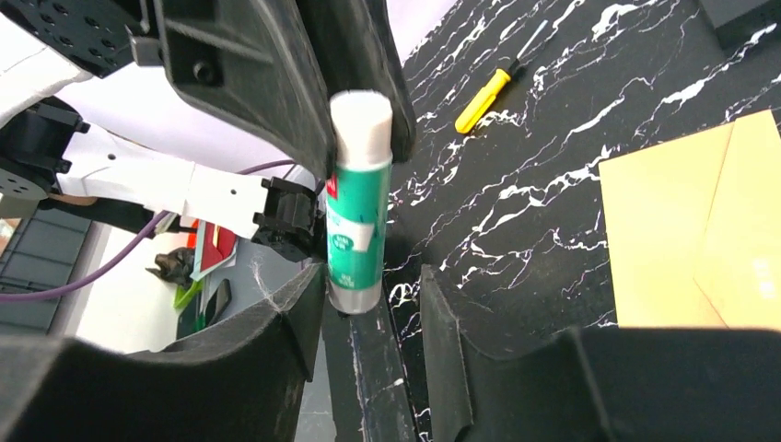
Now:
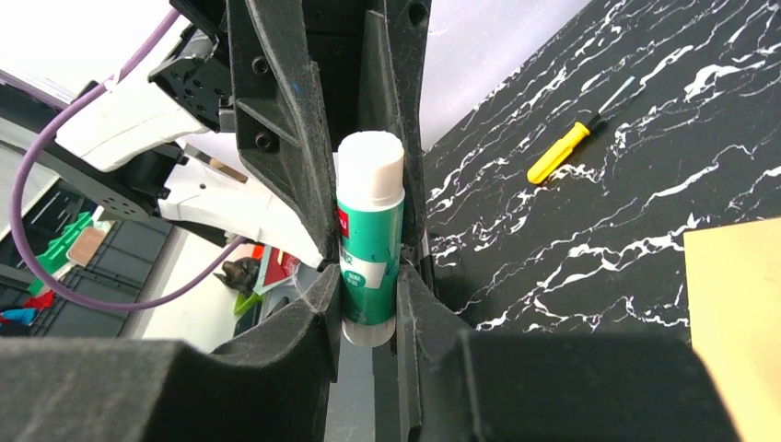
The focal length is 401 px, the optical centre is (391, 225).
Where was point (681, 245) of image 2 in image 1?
[597, 175]
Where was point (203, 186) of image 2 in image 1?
[111, 156]
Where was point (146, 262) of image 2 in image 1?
[65, 265]
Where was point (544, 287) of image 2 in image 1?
[479, 231]
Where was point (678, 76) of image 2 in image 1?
[585, 18]
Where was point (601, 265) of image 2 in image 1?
[529, 203]
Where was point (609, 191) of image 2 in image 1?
[531, 132]
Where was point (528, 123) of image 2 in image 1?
[452, 75]
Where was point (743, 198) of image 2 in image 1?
[646, 125]
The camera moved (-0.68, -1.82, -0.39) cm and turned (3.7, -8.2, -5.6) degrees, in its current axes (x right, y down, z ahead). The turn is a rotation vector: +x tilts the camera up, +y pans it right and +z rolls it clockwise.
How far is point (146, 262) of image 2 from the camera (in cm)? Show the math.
Match in image 1: (65, 265)
Lens distortion: small
Corrected for the turn = (65, 265) rotated by (-3.7, 8.2, 5.6) degrees = (146, 260)
Parallax in y = 260 - 262 = -2 px, too small to triangulate
Depth by eye ≈ 230.8 cm
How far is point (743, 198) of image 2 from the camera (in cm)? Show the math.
Match in image 1: (646, 125)
Lens distortion: small
Corrected for the turn = (646, 125) rotated by (-3.7, 8.2, 5.6) degrees = (740, 173)
Parallax in y = 173 - 198 = -25 px
Pixels from centre = 173 - 225 = -52 px
Depth = (focal length · move down - pixels from centre · move ahead) / parallax = (401 · (-1.82) - (-52) · (-0.39)) / (-25) = (-729.82 - 20.28) / (-25) = -750.1 / (-25) = 30.0 cm
